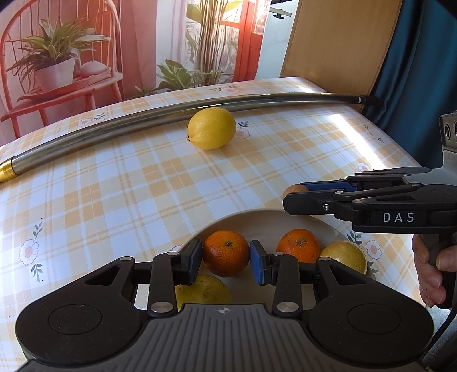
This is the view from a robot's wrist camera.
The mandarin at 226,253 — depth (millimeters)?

I'd say 138 millimeters.

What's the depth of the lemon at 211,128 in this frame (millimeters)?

The camera is 244 millimeters from the lemon at 211,128.

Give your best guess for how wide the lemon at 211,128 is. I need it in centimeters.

About 6.0 centimeters, judging by the image.

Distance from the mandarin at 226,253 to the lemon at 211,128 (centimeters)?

Roughly 15.8 centimeters in a straight line.

